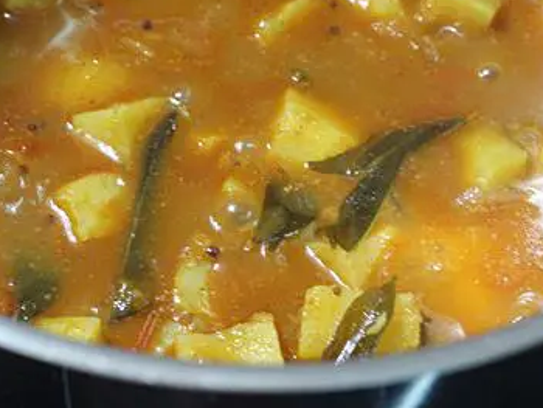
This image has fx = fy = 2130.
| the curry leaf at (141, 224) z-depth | 40 cm |
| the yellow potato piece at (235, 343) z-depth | 38 cm |
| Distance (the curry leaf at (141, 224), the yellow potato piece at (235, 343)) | 3 cm |
